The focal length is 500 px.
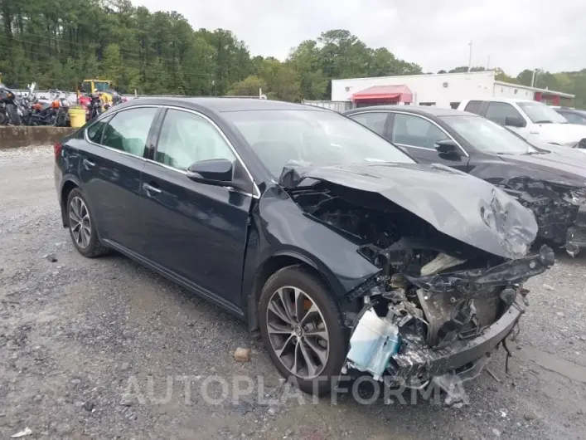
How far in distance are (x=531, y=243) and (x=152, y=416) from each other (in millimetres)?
2392

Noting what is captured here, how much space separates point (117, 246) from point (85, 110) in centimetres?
1727

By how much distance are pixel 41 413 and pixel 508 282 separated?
2.62 meters

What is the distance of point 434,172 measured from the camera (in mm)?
3453

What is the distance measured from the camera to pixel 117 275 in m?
4.70

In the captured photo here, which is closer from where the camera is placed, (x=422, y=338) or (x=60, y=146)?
(x=422, y=338)

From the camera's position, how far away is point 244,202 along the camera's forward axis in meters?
3.22

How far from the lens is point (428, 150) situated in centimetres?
648

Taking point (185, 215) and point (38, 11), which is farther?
point (38, 11)

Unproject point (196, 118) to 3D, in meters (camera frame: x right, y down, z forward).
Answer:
(-0.73, -0.77, 3.78)

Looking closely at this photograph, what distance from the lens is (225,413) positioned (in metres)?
2.82

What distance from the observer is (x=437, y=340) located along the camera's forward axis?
255 cm

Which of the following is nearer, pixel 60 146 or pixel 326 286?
pixel 326 286

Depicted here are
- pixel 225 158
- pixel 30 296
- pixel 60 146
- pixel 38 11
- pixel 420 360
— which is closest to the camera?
pixel 420 360

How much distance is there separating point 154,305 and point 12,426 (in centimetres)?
154

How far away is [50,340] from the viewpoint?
3.51m

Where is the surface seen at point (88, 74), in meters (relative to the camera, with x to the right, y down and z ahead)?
(-32.36, -23.00, 79.32)

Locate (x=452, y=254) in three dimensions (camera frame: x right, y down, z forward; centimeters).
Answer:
(87, 19, 272)

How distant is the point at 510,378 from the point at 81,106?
21781 mm

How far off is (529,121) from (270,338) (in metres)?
9.47

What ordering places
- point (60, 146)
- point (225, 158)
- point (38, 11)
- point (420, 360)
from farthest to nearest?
point (38, 11)
point (60, 146)
point (225, 158)
point (420, 360)

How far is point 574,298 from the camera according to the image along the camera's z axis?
457 centimetres

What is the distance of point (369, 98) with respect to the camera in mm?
40256
